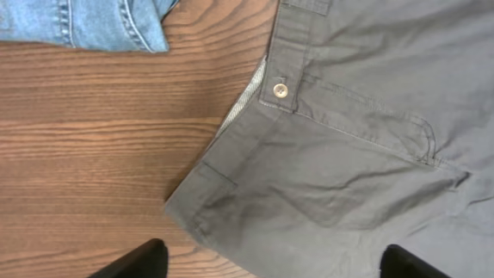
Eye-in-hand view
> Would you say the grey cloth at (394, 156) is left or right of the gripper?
Measured against the claw, the grey cloth at (394, 156) lies right.
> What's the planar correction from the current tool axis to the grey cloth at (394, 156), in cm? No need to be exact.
The alignment correction needed for the grey cloth at (394, 156) in the gripper's own frame is 14 cm right and 7 cm down.
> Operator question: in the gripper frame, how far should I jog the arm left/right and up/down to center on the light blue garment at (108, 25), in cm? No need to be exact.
In the gripper's own frame, pointing the fingers straight at the light blue garment at (108, 25) calls for a shift of 16 cm left and 7 cm up.
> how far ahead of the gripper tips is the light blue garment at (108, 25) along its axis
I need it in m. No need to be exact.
The forward offset of the light blue garment at (108, 25) from the gripper's fingertips along the tool axis is 0.21 m.
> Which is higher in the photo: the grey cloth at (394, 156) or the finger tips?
In the photo, the grey cloth at (394, 156) appears higher than the finger tips.
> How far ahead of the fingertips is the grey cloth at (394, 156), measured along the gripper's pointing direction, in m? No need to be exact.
The axial distance from the jaws to the grey cloth at (394, 156) is 0.23 m.
